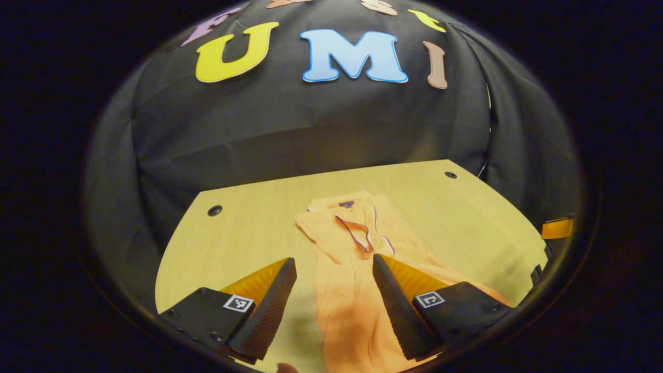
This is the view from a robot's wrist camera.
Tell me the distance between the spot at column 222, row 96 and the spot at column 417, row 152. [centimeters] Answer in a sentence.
As the crow flies, the spot at column 222, row 96 to the spot at column 417, row 152 is 85.9 cm.
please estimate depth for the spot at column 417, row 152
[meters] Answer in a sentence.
The spot at column 417, row 152 has a depth from the camera of 0.684 m.
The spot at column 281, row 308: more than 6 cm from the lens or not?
Yes.
